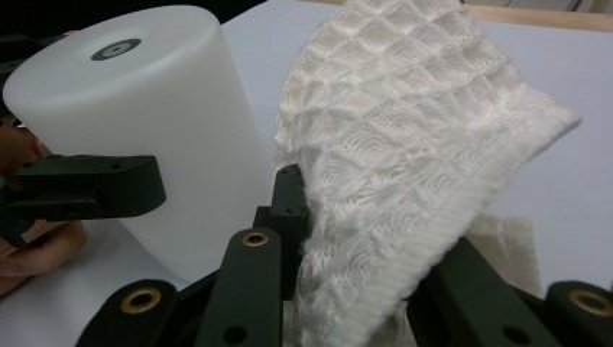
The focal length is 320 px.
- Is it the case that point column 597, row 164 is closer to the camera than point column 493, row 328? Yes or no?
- No.
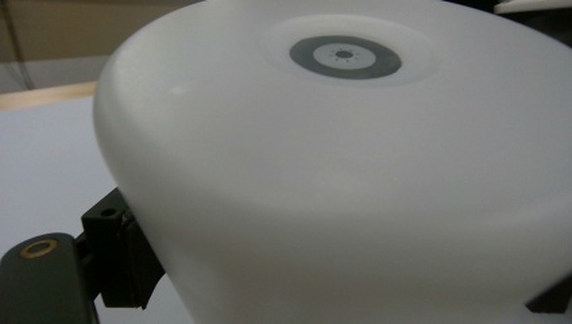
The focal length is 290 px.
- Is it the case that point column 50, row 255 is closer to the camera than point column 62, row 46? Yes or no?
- Yes.
